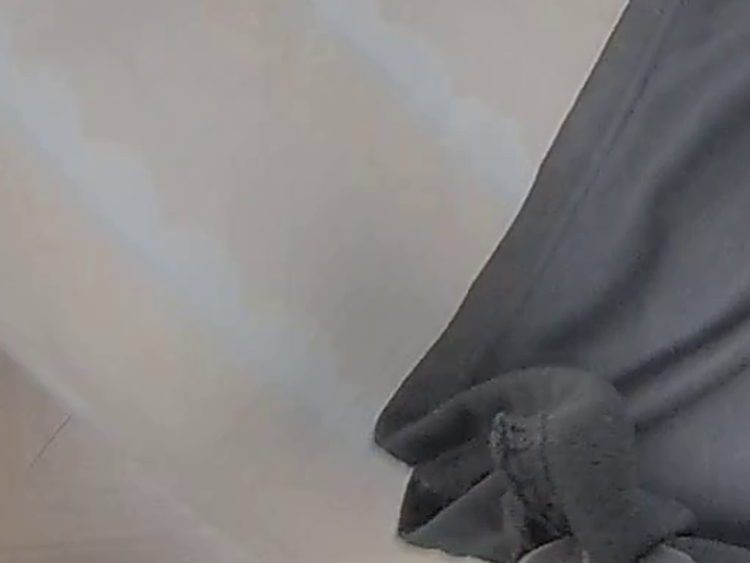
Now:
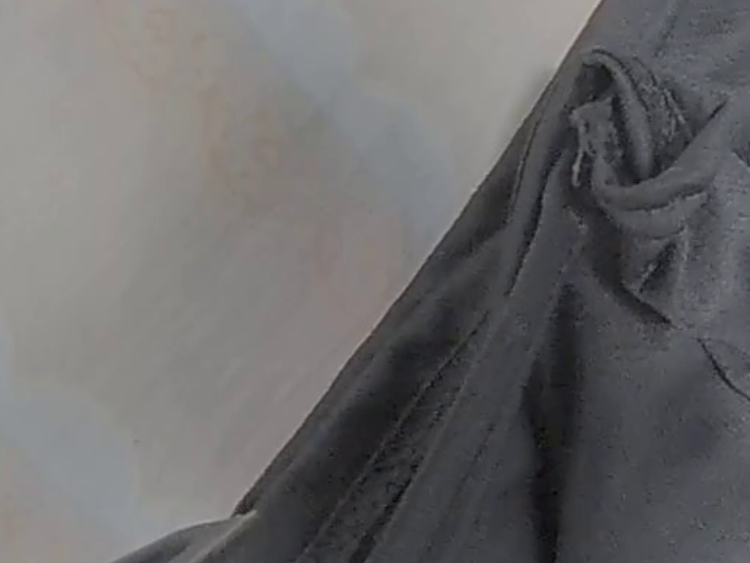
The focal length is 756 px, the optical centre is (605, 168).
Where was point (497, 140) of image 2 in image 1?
[553, 130]
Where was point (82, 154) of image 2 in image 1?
[283, 160]
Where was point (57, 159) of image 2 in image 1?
[267, 164]
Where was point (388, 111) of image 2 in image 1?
[478, 117]
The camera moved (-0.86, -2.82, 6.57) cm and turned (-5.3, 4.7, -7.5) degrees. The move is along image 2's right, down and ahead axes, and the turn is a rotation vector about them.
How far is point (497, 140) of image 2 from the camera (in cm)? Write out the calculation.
In image 1: (553, 130)
Lens distortion: small
Corrected for the turn = (553, 130) rotated by (5.3, -4.7, 7.5) degrees = (500, 48)
Shift in y = 48 - 140 = -92 px
Pixels from centre = 48 - 168 = -120 px
Depth = (focal length * move down - pixels from centre * move ahead) / shift = (756 * (-2.82) - (-120) * 6.57) / (-92) = (-2131.92 - (-788.4)) / (-92) = -1343.52 / (-92) = 14.6 cm
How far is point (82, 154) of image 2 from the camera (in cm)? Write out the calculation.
In image 1: (283, 160)
Lens distortion: too large to triangulate
Estimated depth ~ 10.9 cm
